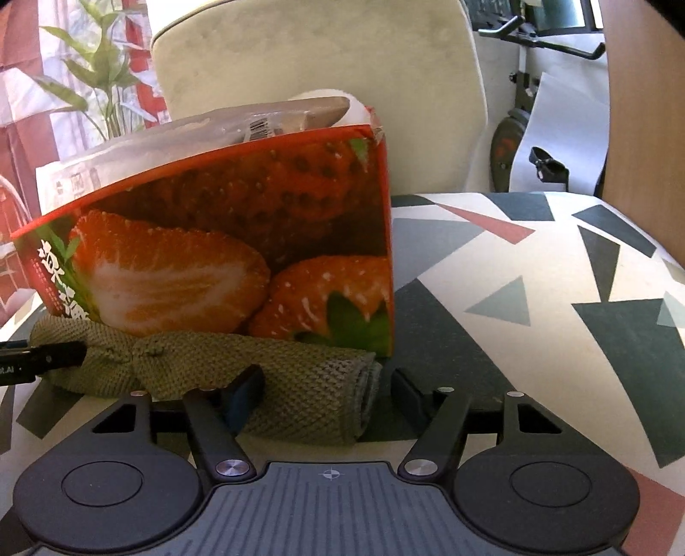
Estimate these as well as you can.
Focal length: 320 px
Compare the depth of pixel (x=217, y=119) and pixel (x=171, y=53); which is closer to the camera?
Pixel (x=217, y=119)
Is pixel (x=537, y=110) less than 10 in from the camera? Return a boolean.
False
is the beige padded chair at (x=308, y=56) further away than 20 in from cam
Return a boolean.
False
